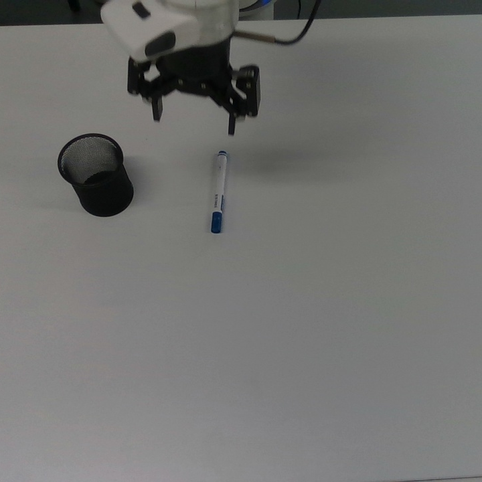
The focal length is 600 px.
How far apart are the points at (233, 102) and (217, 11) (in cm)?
16.5
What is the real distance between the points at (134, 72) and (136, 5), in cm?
12.6
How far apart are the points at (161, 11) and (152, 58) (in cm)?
11.8
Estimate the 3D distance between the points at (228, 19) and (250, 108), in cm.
13.4
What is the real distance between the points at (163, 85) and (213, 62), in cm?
8.3
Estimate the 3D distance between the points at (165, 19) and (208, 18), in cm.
4.0
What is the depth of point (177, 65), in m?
0.608
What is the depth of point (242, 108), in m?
0.694
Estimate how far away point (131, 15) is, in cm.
53.8
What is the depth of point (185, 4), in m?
0.530
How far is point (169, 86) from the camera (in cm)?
66.5
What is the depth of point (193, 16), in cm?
53.8
